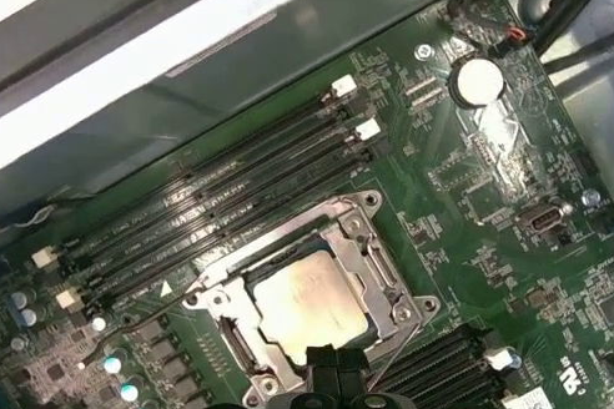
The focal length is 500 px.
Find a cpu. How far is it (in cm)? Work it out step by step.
Location: (306, 303)
Opposite edges: (262, 332), (351, 287)
Apparent span = √((351 − 262)² + (332 − 287)²) = 100 px
True span ≈ 4.6 cm
Depth = focal length × true span / apparent span = 500 × 4.6 / 100 = 23.0 cm
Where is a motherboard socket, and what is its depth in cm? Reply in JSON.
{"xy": [371, 248], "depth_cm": 22.3}
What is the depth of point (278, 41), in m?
0.148
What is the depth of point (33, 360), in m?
0.234
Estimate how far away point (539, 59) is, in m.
0.224
